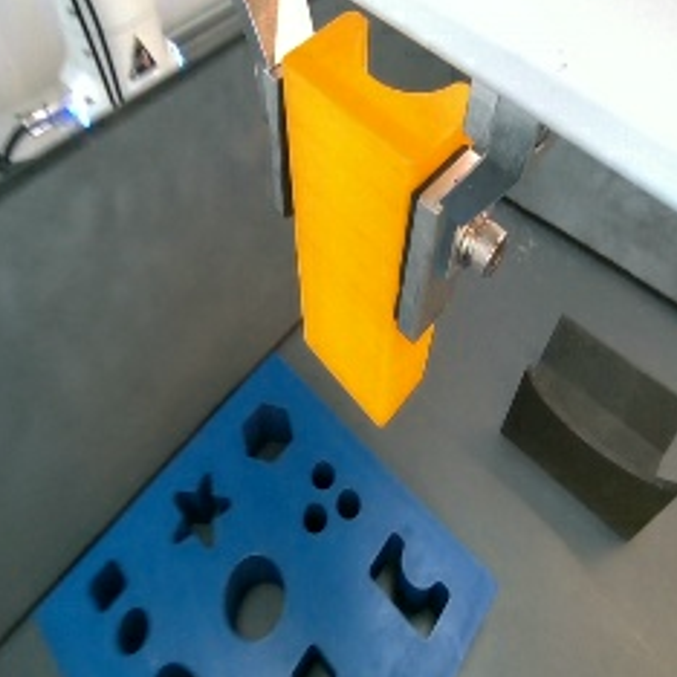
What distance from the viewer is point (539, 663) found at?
1.101 feet

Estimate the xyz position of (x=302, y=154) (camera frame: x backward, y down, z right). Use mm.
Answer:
(-138, -42, -11)

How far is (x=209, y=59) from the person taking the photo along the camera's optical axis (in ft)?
1.421

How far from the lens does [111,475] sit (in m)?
0.381

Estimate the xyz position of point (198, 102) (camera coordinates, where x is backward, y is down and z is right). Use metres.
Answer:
(-0.422, -0.167, -0.132)

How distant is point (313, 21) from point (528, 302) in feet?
1.079

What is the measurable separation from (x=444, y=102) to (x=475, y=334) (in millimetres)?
386

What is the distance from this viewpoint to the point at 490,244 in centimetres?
10.9

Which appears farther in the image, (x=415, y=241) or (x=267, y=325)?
(x=267, y=325)

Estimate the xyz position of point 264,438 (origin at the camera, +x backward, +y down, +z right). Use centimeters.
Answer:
(-41.2, 6.8, -6.7)

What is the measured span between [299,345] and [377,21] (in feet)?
1.005

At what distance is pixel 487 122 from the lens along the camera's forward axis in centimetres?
9.6

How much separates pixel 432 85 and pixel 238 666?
0.536 meters

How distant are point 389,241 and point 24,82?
36.41 inches

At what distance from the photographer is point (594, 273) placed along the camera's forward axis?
523 mm

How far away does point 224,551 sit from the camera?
0.325 m

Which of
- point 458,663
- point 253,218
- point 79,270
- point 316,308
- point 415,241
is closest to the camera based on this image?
point 415,241

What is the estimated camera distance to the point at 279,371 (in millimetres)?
399

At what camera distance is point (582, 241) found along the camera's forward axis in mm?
531

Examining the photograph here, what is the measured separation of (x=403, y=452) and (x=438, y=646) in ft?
0.464

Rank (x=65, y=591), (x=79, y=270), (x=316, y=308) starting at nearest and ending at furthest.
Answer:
(x=316, y=308) → (x=65, y=591) → (x=79, y=270)

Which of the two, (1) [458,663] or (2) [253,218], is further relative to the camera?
(2) [253,218]

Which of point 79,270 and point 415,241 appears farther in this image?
point 79,270
